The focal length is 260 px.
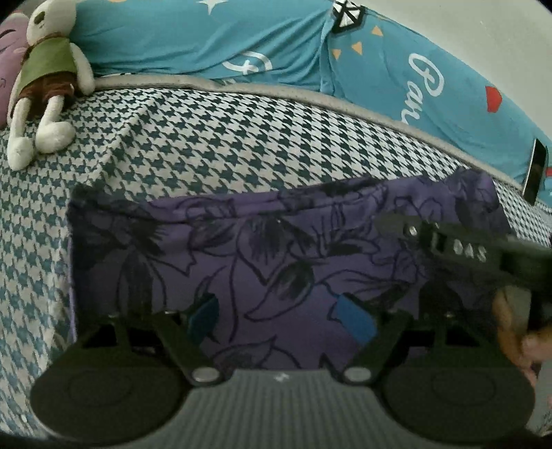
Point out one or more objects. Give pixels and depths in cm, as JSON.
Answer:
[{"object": "houndstooth bed cover", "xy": [214, 138], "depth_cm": 26.8}]

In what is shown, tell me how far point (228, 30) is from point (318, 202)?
31.5cm

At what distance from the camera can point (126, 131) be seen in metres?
0.239

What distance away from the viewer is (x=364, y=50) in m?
0.311

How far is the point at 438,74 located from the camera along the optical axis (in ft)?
1.051

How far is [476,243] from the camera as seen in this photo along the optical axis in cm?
10.8

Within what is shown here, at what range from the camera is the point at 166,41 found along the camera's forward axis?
0.957 ft

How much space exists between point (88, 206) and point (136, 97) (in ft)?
0.776

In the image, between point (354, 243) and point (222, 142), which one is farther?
point (222, 142)

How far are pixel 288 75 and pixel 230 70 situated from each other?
91 millimetres

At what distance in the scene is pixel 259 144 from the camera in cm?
27.6

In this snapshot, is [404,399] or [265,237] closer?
[404,399]

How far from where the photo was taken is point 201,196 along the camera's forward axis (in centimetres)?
21.2

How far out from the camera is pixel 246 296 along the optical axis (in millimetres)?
171

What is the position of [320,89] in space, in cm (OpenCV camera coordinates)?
(6.1, -23.5, 35.6)

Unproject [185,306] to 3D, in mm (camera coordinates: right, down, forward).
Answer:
(-66, 47, 162)

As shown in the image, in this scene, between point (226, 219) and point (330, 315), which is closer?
point (330, 315)

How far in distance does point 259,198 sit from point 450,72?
426 mm
